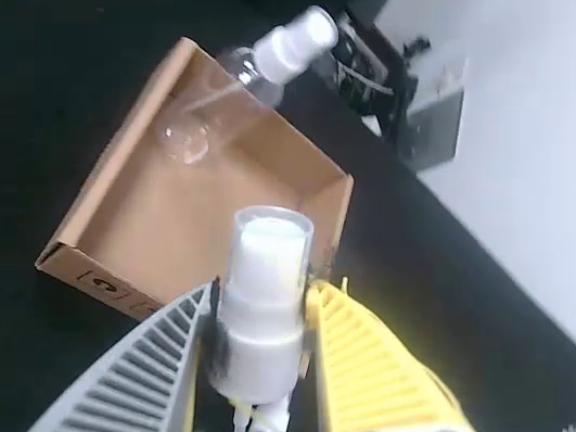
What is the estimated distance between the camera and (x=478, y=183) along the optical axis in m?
1.078

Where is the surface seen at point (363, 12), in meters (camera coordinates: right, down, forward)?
(0.103, -0.275, 0.677)

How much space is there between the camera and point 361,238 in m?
0.428

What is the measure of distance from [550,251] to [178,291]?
2.513 feet

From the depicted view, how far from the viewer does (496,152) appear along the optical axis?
3.535ft

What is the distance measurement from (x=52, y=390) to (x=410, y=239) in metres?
0.333

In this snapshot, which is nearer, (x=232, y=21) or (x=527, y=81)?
(x=232, y=21)

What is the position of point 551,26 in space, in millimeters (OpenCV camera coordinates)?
(588, -422, 1117)

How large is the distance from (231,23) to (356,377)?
37.1 cm

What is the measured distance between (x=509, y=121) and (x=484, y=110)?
9.7cm

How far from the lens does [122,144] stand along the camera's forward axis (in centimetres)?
25.7

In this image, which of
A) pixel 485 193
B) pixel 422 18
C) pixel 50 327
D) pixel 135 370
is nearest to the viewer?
pixel 135 370

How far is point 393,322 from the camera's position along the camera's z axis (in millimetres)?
421

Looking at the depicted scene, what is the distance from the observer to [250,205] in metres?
0.359

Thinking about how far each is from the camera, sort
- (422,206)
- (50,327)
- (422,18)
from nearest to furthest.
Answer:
(50,327) → (422,206) → (422,18)

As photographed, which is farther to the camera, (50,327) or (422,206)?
(422,206)

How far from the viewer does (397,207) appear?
0.474 metres

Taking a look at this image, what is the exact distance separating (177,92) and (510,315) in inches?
17.04

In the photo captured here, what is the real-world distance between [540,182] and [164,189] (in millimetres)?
843

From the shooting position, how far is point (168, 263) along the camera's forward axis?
1.001 feet

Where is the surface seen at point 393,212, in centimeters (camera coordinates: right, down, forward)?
(10.0, -0.4, 46.9)

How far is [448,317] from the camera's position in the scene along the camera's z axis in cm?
47.3

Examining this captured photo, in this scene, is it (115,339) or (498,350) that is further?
(498,350)
